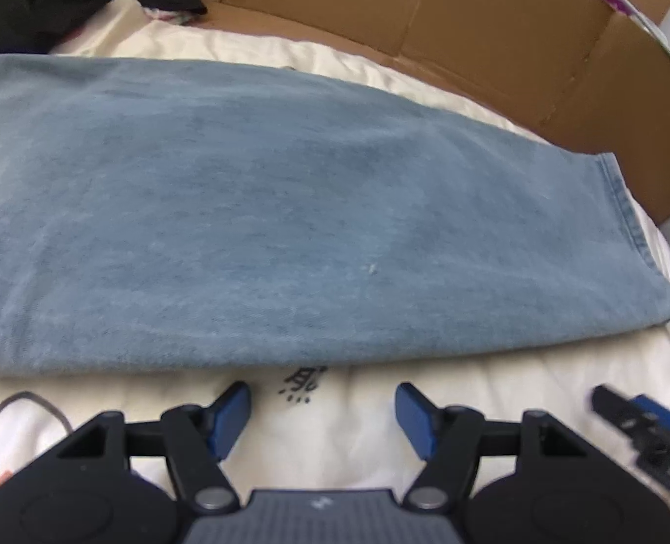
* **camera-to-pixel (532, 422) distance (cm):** 8.3
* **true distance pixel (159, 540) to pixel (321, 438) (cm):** 10.5
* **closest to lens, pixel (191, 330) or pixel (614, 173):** pixel (191, 330)
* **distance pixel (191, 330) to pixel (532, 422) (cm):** 13.0
